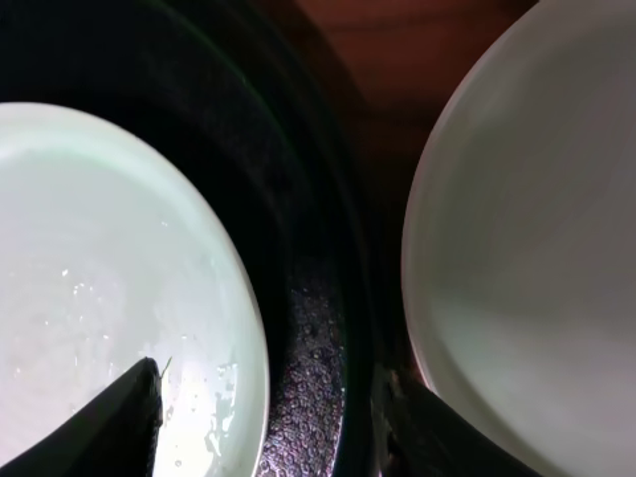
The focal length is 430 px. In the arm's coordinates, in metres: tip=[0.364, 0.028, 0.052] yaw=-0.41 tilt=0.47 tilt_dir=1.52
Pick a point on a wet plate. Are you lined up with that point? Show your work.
Wet plate: at (78, 239)
Going straight down, the gripper lands at: (288, 336)
Offset right in the image ≈ -0.081 m
Offset up in the image ≈ 0.035 m
Image right, in the arm's axes = (cos(yaw), sin(yaw)) = (cos(-0.41), sin(-0.41)) = (0.917, -0.399)
Image up, in the arm's axes = (-sin(yaw), cos(yaw)) = (0.399, 0.917)
Move = offset right * image right + offset up * image up = -0.081 * (0.917, -0.399) + 0.035 * (0.399, 0.917) = (-0.060, 0.064) m
Goal = tip + move = (0.364, 0.028) + (-0.060, 0.064) = (0.304, 0.092) m
Distance to move = sqrt((-0.060)^2 + 0.064^2) = 0.088 m
Lined up (within 0.02 m)? 0.088 >= 0.02, so no
